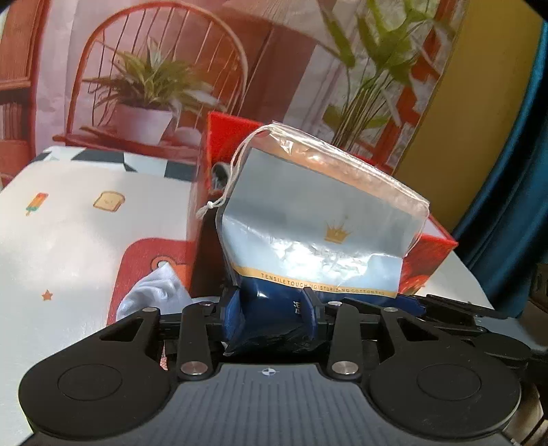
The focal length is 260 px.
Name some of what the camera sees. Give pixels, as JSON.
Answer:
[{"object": "cotton-pad bag", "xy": [318, 220]}]

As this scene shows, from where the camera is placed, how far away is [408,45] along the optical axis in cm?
44.3

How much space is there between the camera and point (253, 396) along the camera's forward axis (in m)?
0.049

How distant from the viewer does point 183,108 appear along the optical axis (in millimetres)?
483

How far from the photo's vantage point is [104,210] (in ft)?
0.914

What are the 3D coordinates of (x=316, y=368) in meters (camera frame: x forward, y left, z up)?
(0.059, -0.013, -0.037)

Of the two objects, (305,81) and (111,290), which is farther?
(305,81)

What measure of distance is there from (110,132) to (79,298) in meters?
0.443

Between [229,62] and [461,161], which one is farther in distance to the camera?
[461,161]

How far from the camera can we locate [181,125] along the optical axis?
1.657 feet

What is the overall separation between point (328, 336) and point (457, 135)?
2.488 ft

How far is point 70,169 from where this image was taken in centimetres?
31.5

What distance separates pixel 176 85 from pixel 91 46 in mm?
230

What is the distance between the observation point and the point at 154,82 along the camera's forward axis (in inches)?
17.07

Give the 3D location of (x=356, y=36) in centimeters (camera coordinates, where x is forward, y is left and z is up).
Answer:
(43.2, -20.2, 43.1)

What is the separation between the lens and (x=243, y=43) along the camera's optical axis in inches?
16.53

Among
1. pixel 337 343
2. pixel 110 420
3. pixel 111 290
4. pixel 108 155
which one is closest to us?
pixel 110 420

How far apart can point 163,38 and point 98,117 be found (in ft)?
0.735
